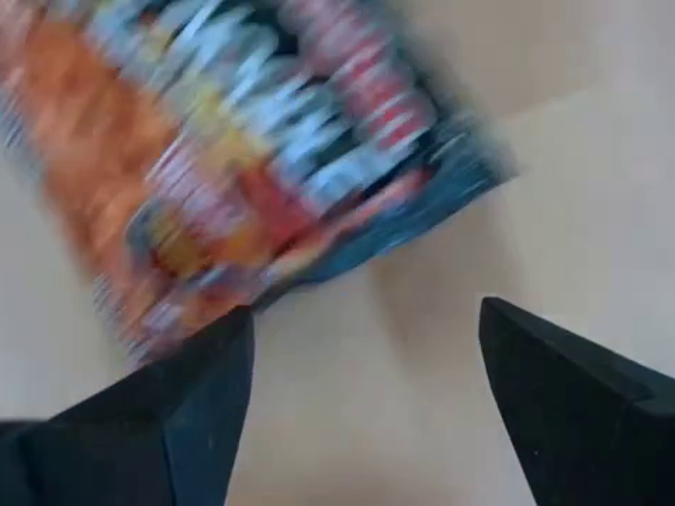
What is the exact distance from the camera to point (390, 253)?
5.25 inches

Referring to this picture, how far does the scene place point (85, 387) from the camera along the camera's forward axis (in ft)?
0.43

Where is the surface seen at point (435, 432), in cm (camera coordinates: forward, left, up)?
(13.6, -2.9, -5.3)

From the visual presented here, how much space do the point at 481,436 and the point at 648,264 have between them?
0.230ft

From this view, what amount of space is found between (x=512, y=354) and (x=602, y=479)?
0.087ft

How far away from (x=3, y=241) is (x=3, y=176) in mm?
19

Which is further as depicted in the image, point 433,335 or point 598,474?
point 433,335

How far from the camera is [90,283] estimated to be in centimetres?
12.9

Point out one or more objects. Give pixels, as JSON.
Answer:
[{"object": "packet", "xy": [235, 155]}]

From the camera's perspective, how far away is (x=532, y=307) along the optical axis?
13.6cm

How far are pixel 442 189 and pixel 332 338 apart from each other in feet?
0.17

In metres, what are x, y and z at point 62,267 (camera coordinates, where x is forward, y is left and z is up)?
(0.129, 0.080, -0.004)

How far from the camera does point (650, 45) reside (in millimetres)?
134

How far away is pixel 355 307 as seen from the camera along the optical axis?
0.13 metres

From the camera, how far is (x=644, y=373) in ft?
0.23

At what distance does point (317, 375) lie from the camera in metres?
0.13

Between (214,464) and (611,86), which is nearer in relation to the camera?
(214,464)

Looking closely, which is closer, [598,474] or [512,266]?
[598,474]
